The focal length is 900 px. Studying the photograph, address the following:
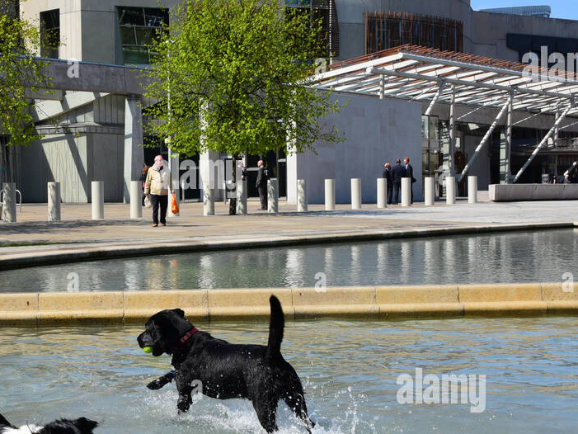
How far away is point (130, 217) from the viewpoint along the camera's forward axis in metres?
27.8

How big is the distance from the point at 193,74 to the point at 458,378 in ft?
73.7

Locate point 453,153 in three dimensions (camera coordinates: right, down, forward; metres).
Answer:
(7.90, -3.05, 44.70)

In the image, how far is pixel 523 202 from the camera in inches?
1608

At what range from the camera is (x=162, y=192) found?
22403 millimetres

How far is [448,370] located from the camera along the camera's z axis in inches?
312

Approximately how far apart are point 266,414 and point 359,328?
426 centimetres

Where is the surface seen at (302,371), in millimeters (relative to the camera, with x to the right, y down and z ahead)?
(109, 1323, 7800)

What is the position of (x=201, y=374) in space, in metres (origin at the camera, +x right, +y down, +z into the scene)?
(-0.58, 1.04, 5.97)

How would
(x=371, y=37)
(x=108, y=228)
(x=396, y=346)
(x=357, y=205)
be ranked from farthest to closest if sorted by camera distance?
(x=371, y=37)
(x=357, y=205)
(x=108, y=228)
(x=396, y=346)

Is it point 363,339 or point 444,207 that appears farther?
point 444,207

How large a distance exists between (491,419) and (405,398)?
28.8 inches

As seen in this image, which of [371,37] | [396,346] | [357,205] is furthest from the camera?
[371,37]

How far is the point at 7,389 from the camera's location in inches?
278

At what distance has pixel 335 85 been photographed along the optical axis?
4147 centimetres

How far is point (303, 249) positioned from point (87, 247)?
4240mm

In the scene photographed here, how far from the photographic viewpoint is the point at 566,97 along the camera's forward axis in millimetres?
46925

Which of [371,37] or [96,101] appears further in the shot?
[371,37]

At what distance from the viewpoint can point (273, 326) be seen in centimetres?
538

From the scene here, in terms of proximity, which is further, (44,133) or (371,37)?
(371,37)

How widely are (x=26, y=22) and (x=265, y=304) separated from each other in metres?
20.6

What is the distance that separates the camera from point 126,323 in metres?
9.85

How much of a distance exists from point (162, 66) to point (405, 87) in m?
17.6
